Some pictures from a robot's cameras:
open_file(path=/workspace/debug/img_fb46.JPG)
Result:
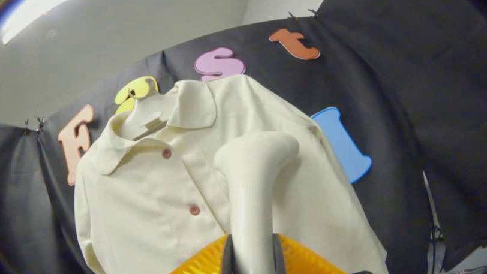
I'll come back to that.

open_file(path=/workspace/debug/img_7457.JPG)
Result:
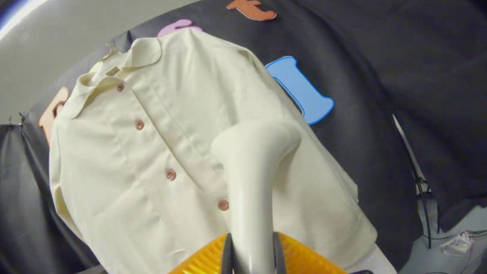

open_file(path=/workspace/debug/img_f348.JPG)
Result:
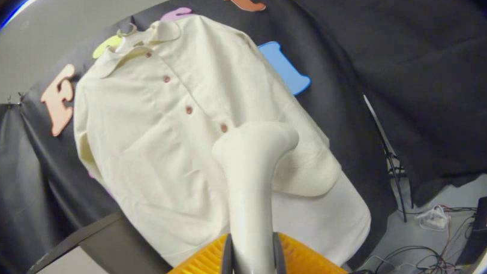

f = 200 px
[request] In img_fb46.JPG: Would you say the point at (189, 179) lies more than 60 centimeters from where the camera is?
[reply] No
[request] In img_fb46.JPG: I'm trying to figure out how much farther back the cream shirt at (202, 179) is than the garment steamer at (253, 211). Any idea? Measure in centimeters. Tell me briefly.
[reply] It's 11.5 centimeters farther away.
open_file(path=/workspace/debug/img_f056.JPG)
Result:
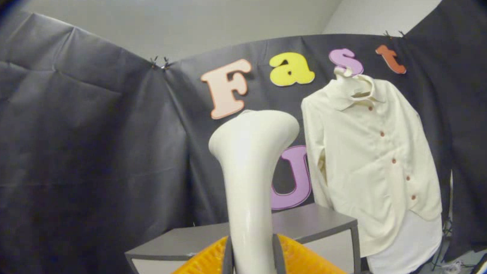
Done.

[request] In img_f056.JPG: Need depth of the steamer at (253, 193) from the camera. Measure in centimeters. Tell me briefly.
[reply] Estimated at 14.3 centimeters.
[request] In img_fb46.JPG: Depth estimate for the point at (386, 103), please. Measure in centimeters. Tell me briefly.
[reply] It's about 62.1 centimeters away.
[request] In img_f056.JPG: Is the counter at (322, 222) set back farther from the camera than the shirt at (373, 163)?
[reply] No
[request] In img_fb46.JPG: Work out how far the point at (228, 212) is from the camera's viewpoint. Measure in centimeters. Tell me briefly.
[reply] Close to 22.7 centimeters.
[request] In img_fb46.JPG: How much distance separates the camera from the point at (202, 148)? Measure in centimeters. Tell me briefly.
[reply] About 27.1 centimeters from the camera.
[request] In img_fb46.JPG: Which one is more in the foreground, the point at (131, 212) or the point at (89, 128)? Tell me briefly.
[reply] Going with the point at (131, 212).
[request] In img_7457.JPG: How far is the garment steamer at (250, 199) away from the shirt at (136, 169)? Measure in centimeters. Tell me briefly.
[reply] That's roughly 18.0 centimeters.
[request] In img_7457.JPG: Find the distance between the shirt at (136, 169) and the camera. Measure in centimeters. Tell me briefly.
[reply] Depth: 23.7 centimeters.
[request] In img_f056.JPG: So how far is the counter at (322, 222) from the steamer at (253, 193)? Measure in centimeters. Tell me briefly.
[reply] Roughly 31.4 centimeters in a straight line.
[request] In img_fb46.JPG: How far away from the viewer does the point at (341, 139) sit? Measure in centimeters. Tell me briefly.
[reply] Roughly 59.7 centimeters.
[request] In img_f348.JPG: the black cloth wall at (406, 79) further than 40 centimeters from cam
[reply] Yes
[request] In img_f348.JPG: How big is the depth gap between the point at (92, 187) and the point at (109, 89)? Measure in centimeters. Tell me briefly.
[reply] The point at (92, 187) sits 26.4 centimeters further back.
